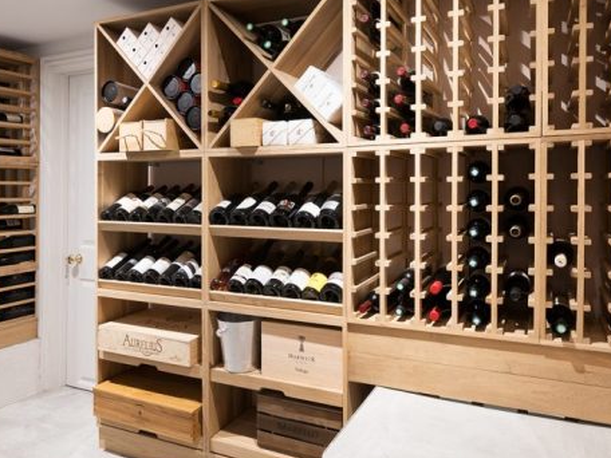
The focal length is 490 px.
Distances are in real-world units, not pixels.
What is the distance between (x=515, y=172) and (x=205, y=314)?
1.48m

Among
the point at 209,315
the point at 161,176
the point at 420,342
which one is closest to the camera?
the point at 420,342

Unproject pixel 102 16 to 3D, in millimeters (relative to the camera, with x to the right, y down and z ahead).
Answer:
(-1169, -1233, 2805)

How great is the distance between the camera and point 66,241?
11.6 ft

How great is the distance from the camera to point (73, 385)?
361 centimetres

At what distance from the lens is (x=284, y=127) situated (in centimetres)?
206

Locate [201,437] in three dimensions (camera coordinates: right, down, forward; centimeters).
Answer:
(-47, 95, 236)

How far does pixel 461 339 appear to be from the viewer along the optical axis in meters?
1.75

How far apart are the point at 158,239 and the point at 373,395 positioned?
5.40 ft

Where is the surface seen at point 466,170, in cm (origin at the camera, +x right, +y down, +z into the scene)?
(68, -25, 200)

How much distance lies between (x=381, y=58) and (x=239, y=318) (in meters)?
1.27

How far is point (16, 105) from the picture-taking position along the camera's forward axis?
3.53 m

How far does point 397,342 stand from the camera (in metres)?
1.86

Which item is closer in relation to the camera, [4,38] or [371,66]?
[371,66]

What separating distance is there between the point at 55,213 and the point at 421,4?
283 cm

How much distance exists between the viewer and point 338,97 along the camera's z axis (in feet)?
6.33

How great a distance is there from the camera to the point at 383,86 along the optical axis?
1.81 metres

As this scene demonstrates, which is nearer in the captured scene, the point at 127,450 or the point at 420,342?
the point at 420,342

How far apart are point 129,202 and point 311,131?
111 cm

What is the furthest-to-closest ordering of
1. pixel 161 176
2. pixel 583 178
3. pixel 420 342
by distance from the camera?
pixel 161 176
pixel 420 342
pixel 583 178

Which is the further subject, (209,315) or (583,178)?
(209,315)

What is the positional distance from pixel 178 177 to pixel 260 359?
46.6 inches

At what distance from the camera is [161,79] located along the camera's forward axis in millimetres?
2417
